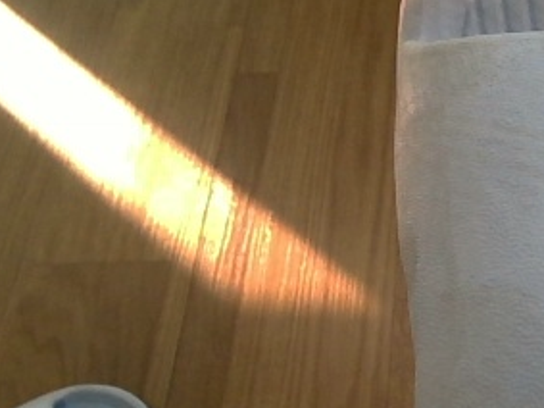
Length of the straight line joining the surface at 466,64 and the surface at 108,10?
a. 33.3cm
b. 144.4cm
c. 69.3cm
c. 69.3cm
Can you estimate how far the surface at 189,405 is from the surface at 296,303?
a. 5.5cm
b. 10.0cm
b. 10.0cm
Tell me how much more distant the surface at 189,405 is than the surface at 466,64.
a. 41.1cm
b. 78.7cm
a. 41.1cm
